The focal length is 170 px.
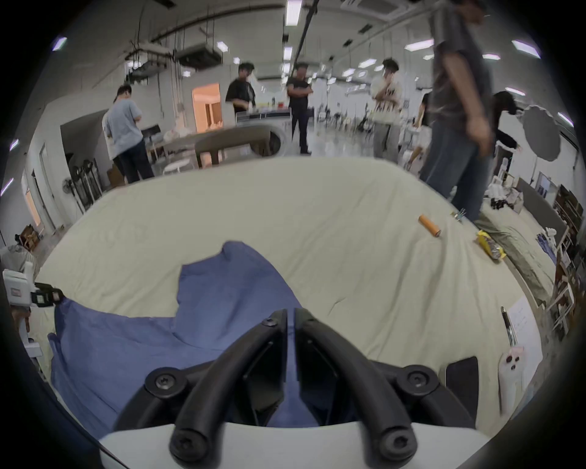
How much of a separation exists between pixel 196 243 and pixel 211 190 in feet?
0.929

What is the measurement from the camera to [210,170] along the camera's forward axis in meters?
0.755

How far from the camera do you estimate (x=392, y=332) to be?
19.0 centimetres

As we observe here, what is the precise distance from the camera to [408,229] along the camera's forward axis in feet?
1.186

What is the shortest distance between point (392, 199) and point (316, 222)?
11.10 inches

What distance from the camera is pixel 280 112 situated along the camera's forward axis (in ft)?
4.996

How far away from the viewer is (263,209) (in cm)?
43.2

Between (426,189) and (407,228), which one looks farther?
(426,189)

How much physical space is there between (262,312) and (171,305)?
177mm

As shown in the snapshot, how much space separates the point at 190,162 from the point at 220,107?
5.421 meters

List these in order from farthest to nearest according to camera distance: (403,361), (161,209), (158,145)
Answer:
(158,145) → (161,209) → (403,361)

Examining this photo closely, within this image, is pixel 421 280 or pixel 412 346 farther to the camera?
pixel 421 280

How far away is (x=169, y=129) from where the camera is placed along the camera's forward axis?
4.421 m

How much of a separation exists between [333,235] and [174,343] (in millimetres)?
331

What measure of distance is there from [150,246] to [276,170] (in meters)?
0.526

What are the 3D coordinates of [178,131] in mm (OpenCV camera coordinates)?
(-1431, -1290, 1605)

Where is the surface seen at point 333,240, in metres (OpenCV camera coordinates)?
(0.080, 0.011, 0.337)

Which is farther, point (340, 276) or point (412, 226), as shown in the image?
point (412, 226)

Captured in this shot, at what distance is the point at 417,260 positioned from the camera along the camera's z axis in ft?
0.937

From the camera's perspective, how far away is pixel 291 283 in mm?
265

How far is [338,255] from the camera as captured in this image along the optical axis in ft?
1.006

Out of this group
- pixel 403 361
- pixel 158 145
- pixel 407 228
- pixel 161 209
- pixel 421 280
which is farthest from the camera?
pixel 158 145

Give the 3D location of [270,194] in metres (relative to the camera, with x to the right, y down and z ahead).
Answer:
(-0.066, -0.117, 0.495)
